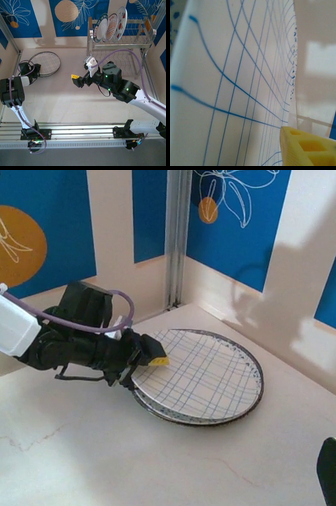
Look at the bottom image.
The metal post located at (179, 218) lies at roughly 82.7 centimeters from the camera.
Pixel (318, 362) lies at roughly 69.3 centimeters from the camera.
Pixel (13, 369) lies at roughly 74.8 centimeters from the camera.
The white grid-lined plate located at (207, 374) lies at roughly 66.3 centimeters from the camera.
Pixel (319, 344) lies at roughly 67.7 centimeters from the camera.
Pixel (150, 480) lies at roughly 51.0 centimeters from the camera.
